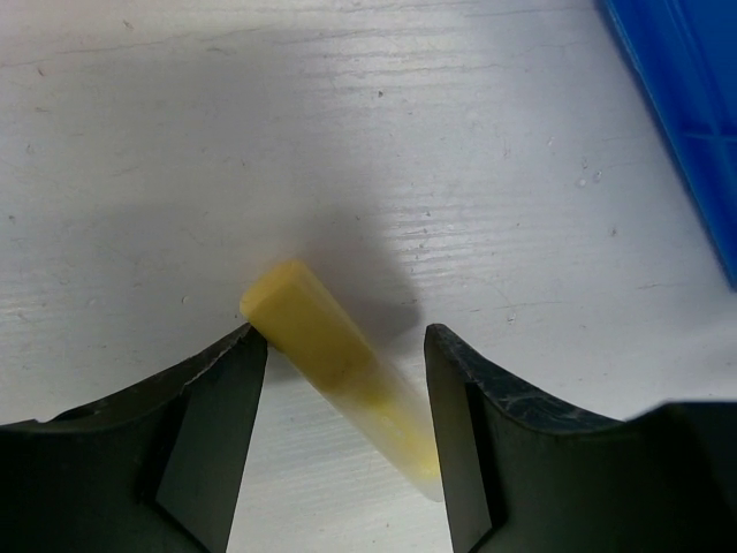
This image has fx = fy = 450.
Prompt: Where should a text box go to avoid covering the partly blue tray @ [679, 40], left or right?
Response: left

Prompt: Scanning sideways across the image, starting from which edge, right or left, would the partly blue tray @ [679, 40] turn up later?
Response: left

